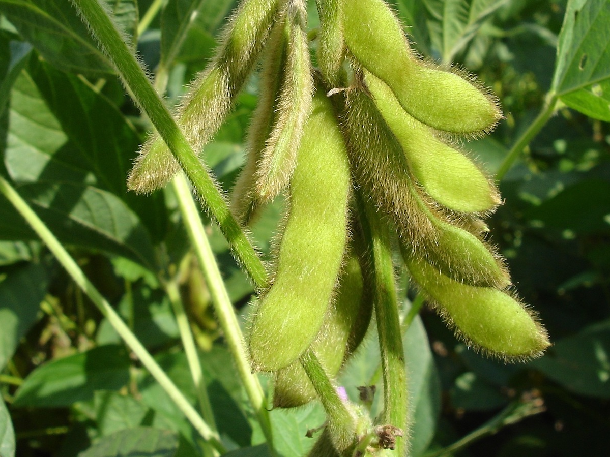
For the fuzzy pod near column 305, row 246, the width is 1.2 cm.
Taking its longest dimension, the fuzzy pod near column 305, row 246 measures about 5.0 cm.
